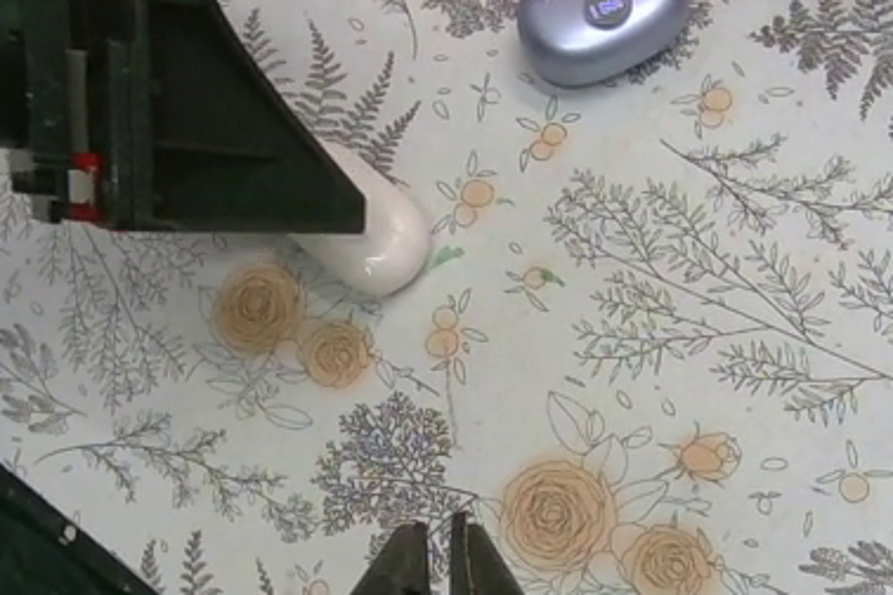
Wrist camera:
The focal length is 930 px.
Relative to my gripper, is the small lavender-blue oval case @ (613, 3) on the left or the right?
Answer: right
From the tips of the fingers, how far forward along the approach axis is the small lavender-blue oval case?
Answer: 24.7cm
